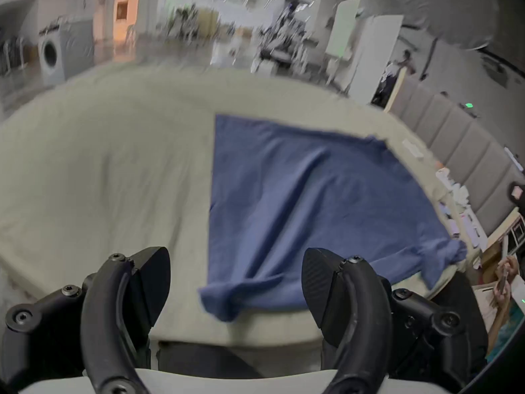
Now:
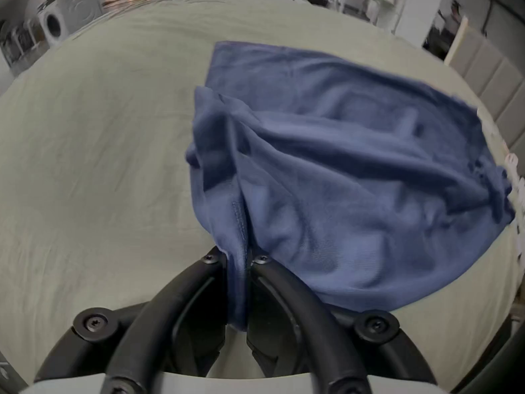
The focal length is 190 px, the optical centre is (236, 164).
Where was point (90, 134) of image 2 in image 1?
[167, 152]
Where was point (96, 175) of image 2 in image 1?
[181, 169]
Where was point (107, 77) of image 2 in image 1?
[161, 124]
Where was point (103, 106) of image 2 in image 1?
[169, 140]
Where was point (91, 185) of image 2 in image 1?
[179, 173]
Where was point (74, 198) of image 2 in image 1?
[169, 178]
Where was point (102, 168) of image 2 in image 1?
[183, 167]
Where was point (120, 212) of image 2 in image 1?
[199, 182]
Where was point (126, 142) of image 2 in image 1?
[193, 158]
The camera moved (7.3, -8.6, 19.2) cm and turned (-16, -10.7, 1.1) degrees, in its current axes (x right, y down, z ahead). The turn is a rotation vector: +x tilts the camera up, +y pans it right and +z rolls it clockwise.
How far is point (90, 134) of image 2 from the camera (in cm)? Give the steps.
Match in image 1: (167, 152)
Lens distortion: too large to triangulate
Estimated depth ≈ 14.3 cm
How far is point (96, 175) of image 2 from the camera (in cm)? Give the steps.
Match in image 1: (181, 169)
Lens distortion: too large to triangulate
Estimated depth ≈ 12.1 cm
